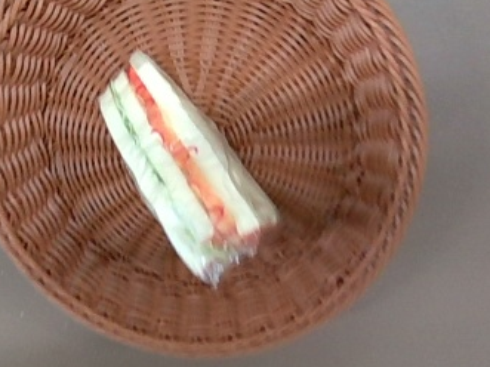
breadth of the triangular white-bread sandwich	58 mm.
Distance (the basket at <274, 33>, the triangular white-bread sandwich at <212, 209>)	142 mm.
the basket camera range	380 mm.
